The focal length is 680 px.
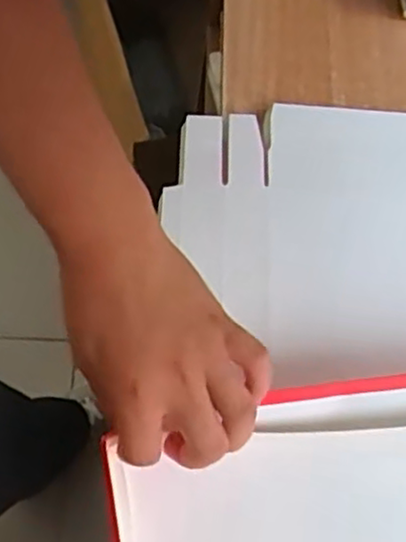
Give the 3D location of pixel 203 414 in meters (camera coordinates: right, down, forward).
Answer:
(-0.001, 0.069, 0.344)

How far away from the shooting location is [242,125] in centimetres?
49.1

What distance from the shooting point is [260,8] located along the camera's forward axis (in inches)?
21.19

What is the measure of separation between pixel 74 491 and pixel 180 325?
0.889m

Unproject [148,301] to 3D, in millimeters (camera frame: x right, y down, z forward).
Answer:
(-26, 14, 330)

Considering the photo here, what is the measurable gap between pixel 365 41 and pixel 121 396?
0.359 metres

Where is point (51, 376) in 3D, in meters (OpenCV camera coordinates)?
(-0.263, 0.178, 1.196)

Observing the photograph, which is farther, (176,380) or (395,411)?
(395,411)

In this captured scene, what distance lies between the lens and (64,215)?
31.3 cm

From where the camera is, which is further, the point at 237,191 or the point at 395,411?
the point at 237,191

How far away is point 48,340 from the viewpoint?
1.201 metres

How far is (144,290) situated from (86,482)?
2.944ft

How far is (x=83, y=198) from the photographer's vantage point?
1.003 feet

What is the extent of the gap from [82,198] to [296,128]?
0.757 ft

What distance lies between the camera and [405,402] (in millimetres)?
394

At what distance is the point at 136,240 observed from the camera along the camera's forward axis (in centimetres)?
32.9

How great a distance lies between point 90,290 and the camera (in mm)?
325

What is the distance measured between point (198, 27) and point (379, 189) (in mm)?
909

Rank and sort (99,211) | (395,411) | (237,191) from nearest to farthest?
(99,211) < (395,411) < (237,191)

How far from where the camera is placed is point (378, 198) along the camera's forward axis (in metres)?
0.468

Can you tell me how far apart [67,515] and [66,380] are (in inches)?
8.34

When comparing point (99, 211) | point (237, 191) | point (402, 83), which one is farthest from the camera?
point (402, 83)

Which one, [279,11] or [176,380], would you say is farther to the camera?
[279,11]
